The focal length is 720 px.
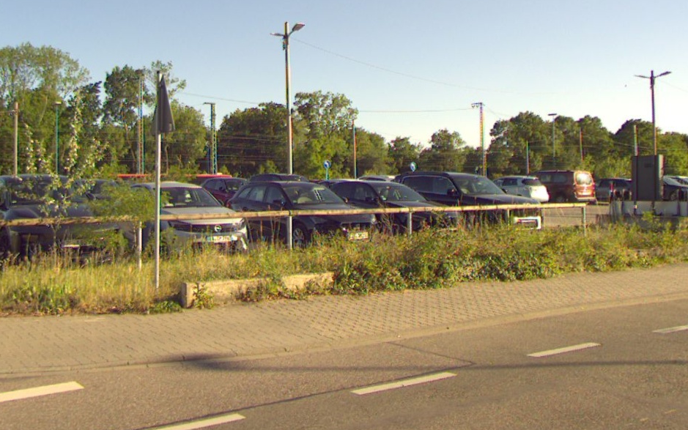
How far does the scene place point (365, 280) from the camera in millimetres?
10250

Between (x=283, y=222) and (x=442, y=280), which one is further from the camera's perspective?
(x=283, y=222)

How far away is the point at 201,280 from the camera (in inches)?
353

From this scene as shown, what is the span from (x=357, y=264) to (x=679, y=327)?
417 centimetres

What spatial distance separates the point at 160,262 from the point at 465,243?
4.82 metres

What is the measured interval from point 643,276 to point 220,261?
633 cm

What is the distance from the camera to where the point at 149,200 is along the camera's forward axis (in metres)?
9.13

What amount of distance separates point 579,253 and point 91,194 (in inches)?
334

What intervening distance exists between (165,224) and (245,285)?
1.93 m

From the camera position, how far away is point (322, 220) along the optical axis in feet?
48.2

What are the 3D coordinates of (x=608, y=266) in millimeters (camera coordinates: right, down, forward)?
(4183, 764, 12553)

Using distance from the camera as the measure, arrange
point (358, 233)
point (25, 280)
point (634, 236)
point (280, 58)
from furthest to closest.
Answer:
point (280, 58)
point (634, 236)
point (358, 233)
point (25, 280)

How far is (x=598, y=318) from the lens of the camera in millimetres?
8213

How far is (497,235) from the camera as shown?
12.0 m

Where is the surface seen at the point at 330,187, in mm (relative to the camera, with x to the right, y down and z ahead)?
(-356, -616, 16580)

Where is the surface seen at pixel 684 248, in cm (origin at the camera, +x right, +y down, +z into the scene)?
(653, 58, 1539)

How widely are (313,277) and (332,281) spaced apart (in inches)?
10.7

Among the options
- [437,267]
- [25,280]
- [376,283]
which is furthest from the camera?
[437,267]

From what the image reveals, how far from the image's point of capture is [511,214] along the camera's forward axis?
48.8 feet

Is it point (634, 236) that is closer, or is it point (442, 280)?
point (442, 280)

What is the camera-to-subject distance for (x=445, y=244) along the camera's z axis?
1156 cm

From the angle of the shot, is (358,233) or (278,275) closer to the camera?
(278,275)

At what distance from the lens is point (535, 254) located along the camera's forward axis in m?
12.5
